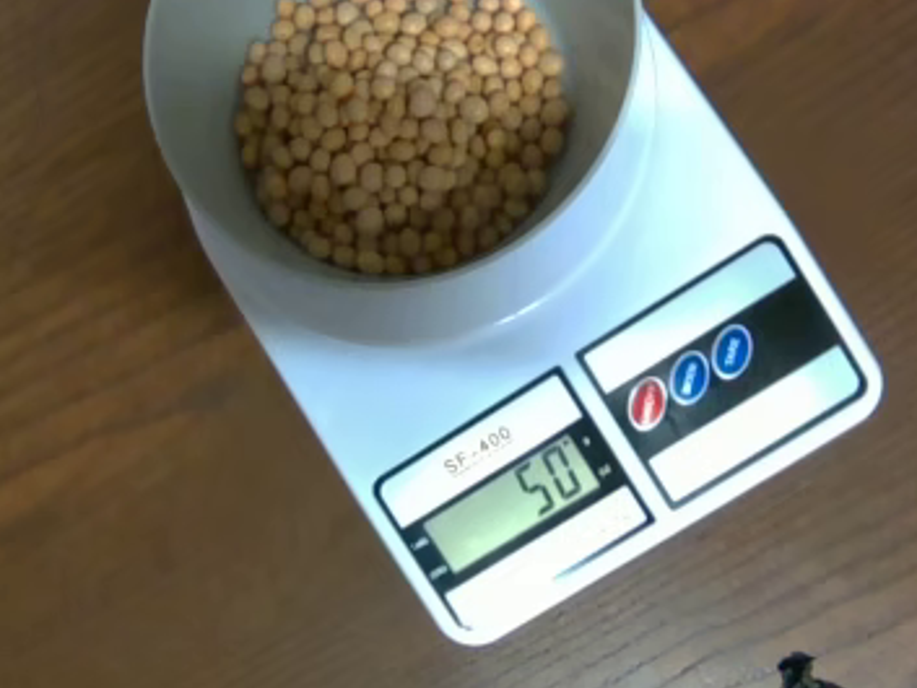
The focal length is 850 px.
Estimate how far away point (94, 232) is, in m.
0.298
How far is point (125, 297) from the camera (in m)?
0.295
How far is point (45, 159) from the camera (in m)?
0.301
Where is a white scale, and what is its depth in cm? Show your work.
Location: (544, 437)
Edge pixels: (322, 438), (755, 175)
Size in the image = sqrt((755 - 322)^2 + (438 - 175)^2) = 507 px
Physical size: about 15.0 cm
Depth = focal length * physical size / size in the image = 850 * 15.0 / 507 = 25.1 cm
